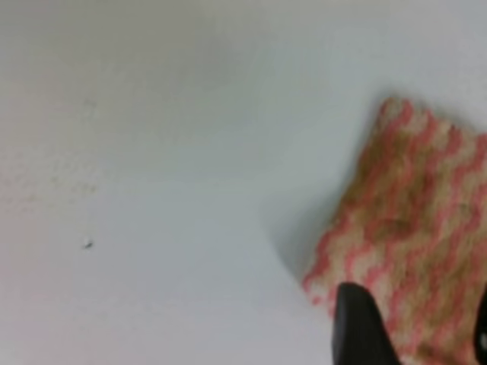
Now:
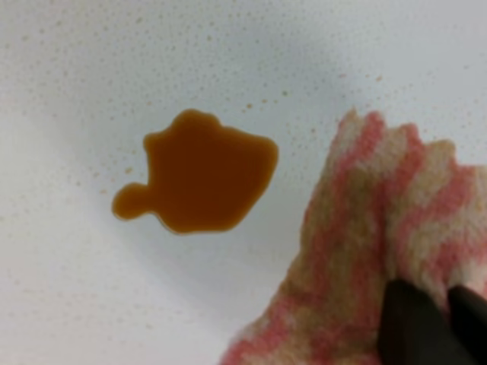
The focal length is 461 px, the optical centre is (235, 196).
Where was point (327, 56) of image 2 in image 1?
out of view
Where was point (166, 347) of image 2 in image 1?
[288, 55]
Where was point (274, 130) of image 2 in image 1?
out of view
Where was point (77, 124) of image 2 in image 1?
out of view
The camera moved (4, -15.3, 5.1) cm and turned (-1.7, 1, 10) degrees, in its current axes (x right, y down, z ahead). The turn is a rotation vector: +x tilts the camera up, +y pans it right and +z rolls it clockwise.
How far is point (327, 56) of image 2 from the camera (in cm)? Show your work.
In image 1: out of view, so can't triangulate
Estimated depth ~ 20.1 cm
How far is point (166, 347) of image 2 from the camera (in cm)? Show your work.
In image 1: (288, 55)
Lens distortion: small
Without the rotation = (288, 55) rotated by (1.7, -1, -10) degrees = (254, 34)
Shift in y = 34 - 347 = -313 px
Pixels from centre = 34 - 196 = -162 px
Depth = (focal length * move down - pixels from centre * move ahead) / shift = (461 * (-15.3) - (-162) * 5.1) / (-313) = (-7053.3 - (-826.2)) / (-313) = -6227.1 / (-313) = 19.9 cm
